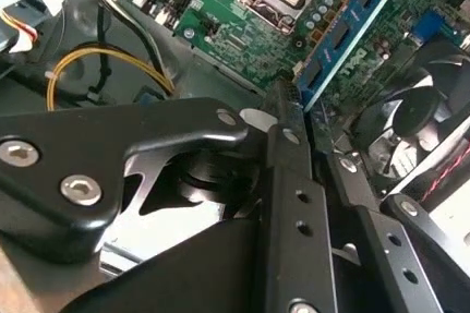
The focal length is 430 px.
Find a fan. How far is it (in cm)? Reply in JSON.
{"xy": [412, 119], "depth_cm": 26.7}
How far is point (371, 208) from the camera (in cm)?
11.1
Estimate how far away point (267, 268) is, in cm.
7.3
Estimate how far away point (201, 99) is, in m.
0.118
